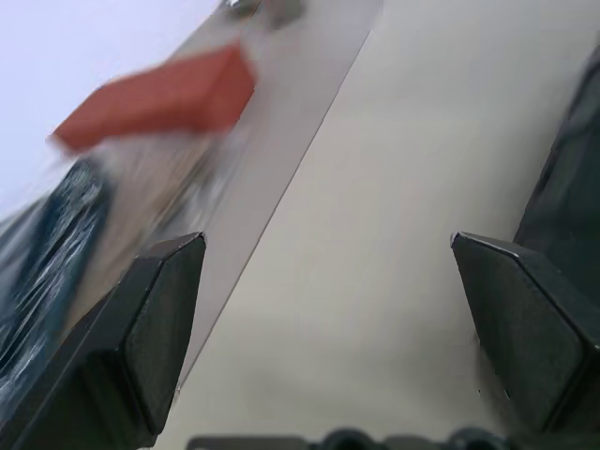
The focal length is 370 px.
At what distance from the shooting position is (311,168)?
0.250 meters

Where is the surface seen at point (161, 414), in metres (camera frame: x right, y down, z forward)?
(-0.026, 0.036, 0.069)

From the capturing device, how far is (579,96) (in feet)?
0.585

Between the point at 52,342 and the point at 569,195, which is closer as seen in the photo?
the point at 569,195

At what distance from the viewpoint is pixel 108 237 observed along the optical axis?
0.876 ft

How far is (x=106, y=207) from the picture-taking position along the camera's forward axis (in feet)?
0.905

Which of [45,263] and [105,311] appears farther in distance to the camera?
[45,263]

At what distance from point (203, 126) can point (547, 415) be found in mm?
327

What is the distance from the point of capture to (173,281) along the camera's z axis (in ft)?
0.252

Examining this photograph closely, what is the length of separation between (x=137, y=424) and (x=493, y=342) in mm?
74

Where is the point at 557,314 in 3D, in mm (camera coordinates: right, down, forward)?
(43, 15, 62)

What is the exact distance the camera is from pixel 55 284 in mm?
235

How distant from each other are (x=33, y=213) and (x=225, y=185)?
0.472 ft

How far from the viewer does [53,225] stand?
254mm

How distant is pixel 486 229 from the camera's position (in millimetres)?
165

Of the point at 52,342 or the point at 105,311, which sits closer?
the point at 105,311

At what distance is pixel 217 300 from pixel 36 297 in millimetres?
118
